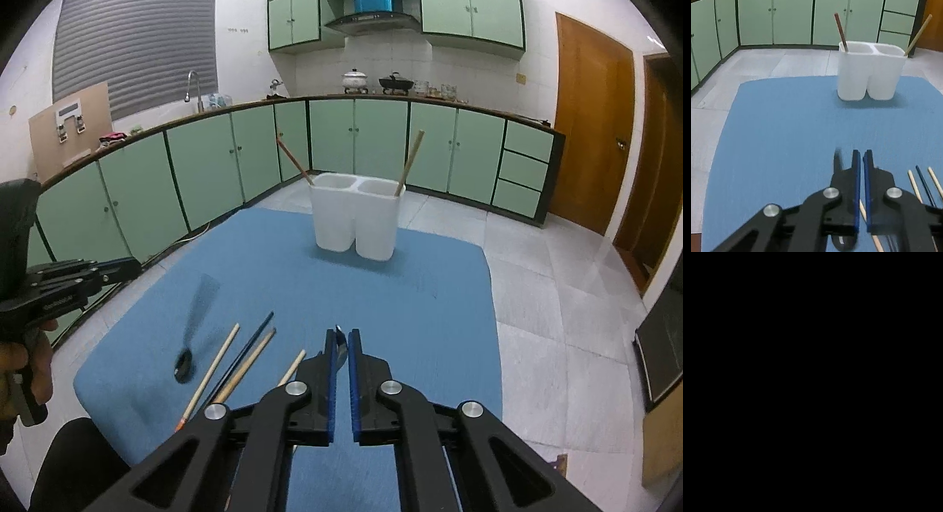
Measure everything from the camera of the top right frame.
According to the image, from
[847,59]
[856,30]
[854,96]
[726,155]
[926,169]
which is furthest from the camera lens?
[856,30]

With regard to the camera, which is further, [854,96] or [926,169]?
[854,96]

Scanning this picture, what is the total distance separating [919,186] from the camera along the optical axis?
264 mm

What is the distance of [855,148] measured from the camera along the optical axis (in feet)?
1.094

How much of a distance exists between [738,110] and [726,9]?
1848mm

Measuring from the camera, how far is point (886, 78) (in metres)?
0.399

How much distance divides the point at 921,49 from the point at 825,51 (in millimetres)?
1435

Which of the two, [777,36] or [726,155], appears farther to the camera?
[777,36]

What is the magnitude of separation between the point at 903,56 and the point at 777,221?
1.310ft

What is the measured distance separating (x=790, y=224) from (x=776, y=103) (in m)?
0.381

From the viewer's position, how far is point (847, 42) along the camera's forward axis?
39.9 cm

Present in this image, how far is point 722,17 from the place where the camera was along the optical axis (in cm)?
158.2

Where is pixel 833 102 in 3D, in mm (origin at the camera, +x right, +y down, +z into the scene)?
(37, -54, 435)

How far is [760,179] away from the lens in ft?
0.946

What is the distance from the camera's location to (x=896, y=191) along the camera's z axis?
0.254ft

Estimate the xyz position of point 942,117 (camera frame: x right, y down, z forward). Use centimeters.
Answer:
(30.3, -1.8, 39.1)

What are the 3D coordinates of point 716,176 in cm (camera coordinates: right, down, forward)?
(-17.9, 8.8, 28.9)

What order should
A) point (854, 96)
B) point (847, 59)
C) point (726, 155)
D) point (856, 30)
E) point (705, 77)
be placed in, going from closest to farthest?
1. point (726, 155)
2. point (847, 59)
3. point (854, 96)
4. point (705, 77)
5. point (856, 30)

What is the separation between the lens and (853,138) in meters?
0.351

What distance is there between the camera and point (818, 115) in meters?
0.400

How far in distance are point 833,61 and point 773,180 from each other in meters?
1.667

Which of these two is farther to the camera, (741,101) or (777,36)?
(777,36)

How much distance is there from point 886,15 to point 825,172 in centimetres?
195.9
